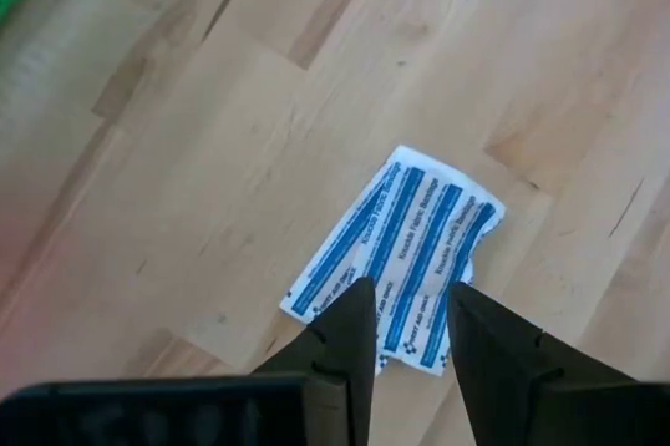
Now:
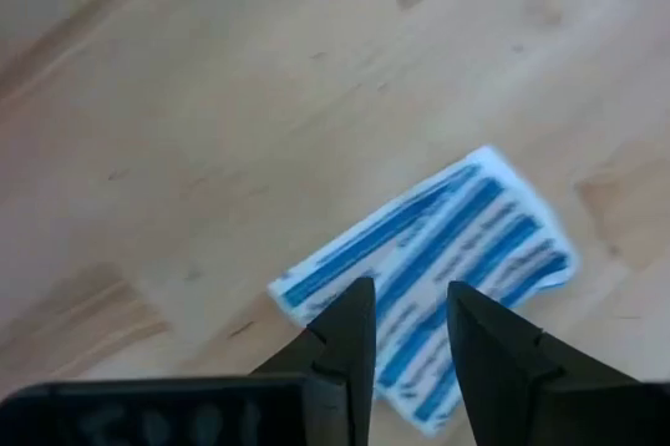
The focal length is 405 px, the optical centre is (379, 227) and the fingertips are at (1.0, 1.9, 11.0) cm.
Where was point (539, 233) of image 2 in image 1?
[463, 195]
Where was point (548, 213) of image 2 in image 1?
[465, 178]
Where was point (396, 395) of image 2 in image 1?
[402, 352]
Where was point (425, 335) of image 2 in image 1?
[408, 302]
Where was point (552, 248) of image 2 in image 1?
[477, 202]
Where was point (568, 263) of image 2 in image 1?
[495, 209]
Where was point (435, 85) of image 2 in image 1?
[347, 115]
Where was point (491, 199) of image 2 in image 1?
[418, 183]
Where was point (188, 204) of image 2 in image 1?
[202, 267]
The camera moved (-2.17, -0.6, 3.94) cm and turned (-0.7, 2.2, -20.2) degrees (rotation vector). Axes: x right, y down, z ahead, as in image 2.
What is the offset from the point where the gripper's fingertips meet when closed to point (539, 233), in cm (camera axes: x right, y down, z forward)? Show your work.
In image 1: (463, 195)
Lens distortion: small
With the camera's turn undone = (463, 195) rotated by (0.7, -2.2, 20.2) degrees = (454, 218)
Shift in x = 454 - 539 = -85 px
Pixels from centre = 454 - 379 = 75 px
Depth = (focal length × move right - pixels from centre × move ahead) / shift = (405 × (-2.17) - 75 × 3.94) / (-85) = (-878.85 - 295.5) / (-85) = -1174.35 / (-85) = 13.8 cm
Right of the camera = (x - centre x) × depth / focal length = (539 - 379) × 13.8 / 405 = 5.5 cm
Down from the camera = (y - centre y) × depth / focal length = (233 - 227) × 13.8 / 405 = 0.2 cm
Offset = (right, down, depth) - fingertips = (5.5, 0.2, 13.8) - (1.0, 1.9, 11.0) = (4.5, -1.7, 2.8) cm
Would the fingertips close on that exact spot? no
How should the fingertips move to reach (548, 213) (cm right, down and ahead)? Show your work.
In image 1: (465, 178)
Lens distortion: small
With the camera's turn undone = (465, 178) rotated by (0.7, -2.2, 20.2) degrees = (462, 203)
Shift in x = 462 - 548 = -86 px
Pixels from centre = 462 - 379 = 83 px
Depth = (focal length × move right - pixels from centre × move ahead) / shift = (405 × (-2.17) - 83 × 3.94) / (-86) = (-878.85 - 327.02) / (-86) = -1205.87 / (-86) = 14.0 cm
Right of the camera = (x - centre x) × depth / focal length = (548 - 379) × 14.0 / 405 = 5.8 cm
Down from the camera = (y - centre y) × depth / focal length = (213 - 227) × 14.0 / 405 = -0.5 cm
Offset = (right, down, depth) - fingertips = (5.8, -0.5, 14.0) - (1.0, 1.9, 11.0) = (4.8, -2.4, 3.0) cm
Would the fingertips close on that exact spot? no
